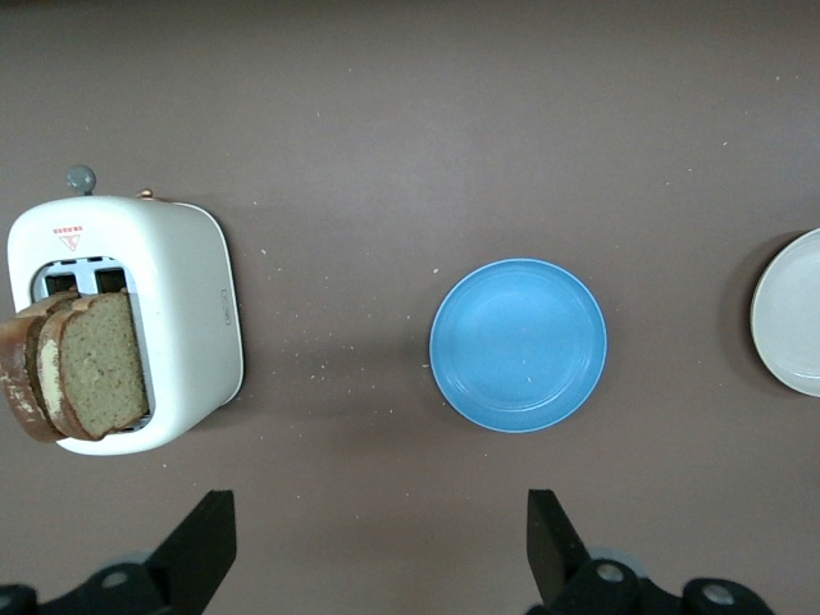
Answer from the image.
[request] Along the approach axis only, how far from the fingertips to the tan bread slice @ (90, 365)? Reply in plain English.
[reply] The forward offset of the tan bread slice @ (90, 365) from the gripper's fingertips along the tool axis is 20.6 centimetres.
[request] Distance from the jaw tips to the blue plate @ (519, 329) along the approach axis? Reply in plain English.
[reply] Ignoring sideways offset, the blue plate is ahead of the fingertips along the tool axis by 41.0 centimetres.
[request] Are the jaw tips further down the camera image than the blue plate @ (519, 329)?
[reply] Yes.
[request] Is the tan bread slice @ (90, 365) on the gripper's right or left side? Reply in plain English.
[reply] In this image, the tan bread slice @ (90, 365) sits on the gripper's left.
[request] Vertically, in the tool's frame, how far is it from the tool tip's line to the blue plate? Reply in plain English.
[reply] In the wrist view, the vertical jog that puts the tool tip in line with the blue plate is 0.7 centimetres up.
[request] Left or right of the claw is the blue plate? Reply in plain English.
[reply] From the hand's current position, the blue plate is to the right.
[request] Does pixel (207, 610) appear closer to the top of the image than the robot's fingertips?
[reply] No.
